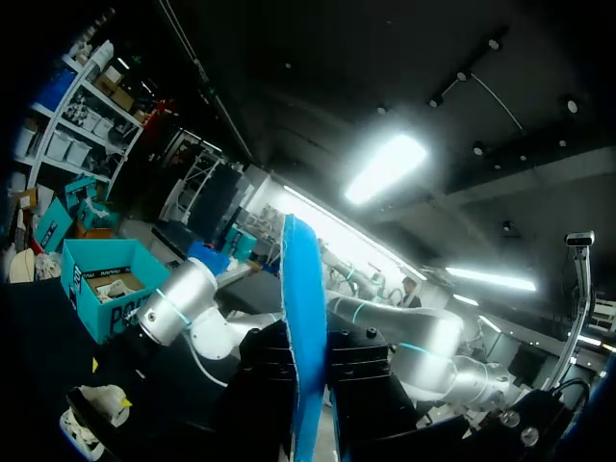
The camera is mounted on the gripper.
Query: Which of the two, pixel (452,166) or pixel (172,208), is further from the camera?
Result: Pixel (172,208)
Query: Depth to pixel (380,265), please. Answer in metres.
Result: 4.26 m
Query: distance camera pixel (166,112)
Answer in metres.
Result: 2.36 m
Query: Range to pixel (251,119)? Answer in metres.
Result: 2.99 m
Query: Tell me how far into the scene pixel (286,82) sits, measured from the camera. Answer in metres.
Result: 1.95 m
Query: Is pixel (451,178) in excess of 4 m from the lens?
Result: Nope
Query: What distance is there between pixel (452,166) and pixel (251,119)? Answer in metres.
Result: 3.12 m
